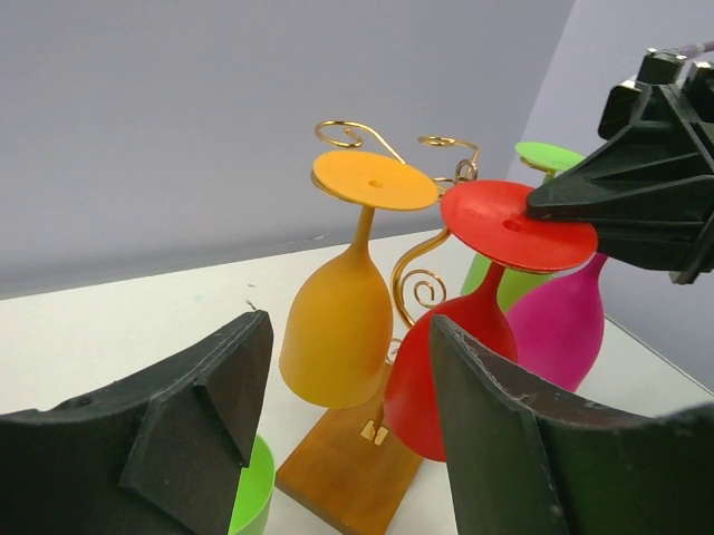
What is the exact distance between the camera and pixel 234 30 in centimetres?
56.6

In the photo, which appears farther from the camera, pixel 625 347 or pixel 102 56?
pixel 625 347

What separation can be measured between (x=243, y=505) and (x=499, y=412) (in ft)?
0.977

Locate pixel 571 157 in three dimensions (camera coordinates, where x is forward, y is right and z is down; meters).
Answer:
(0.393, 0.190, -0.104)

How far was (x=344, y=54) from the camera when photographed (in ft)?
2.167

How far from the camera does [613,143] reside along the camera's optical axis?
23.1 cm

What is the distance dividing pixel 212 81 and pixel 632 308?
0.832 m

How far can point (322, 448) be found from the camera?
47.7cm

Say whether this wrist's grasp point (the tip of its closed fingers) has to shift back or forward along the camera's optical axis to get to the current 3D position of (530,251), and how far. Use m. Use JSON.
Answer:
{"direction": "forward", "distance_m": 0.042}

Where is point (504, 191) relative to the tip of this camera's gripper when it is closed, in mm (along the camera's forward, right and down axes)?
(81, 80, -59)

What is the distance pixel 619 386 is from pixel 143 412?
74.8 centimetres

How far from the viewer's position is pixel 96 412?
6.2 centimetres

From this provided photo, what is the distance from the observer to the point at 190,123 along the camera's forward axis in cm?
60.9

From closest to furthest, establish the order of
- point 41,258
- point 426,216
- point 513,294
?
point 513,294, point 41,258, point 426,216

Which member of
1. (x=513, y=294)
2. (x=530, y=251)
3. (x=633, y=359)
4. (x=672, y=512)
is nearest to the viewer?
(x=672, y=512)

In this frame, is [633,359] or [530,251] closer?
[530,251]

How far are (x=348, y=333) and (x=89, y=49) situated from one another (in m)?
0.480

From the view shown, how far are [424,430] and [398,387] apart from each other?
31 mm

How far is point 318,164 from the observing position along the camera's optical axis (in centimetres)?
25.5

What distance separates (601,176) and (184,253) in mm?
660

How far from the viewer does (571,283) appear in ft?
1.083

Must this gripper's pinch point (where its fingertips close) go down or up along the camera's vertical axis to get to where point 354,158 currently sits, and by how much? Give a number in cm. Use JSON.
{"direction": "up", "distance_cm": 8.7}

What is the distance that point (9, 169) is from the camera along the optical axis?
0.534 meters

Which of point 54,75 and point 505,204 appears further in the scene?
point 54,75

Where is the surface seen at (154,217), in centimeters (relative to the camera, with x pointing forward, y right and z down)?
(66.7, -31.9, -8.3)

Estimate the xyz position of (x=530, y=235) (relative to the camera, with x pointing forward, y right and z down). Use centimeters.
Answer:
(20.2, 7.8, -1.7)

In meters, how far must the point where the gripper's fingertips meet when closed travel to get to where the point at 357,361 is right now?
0.154
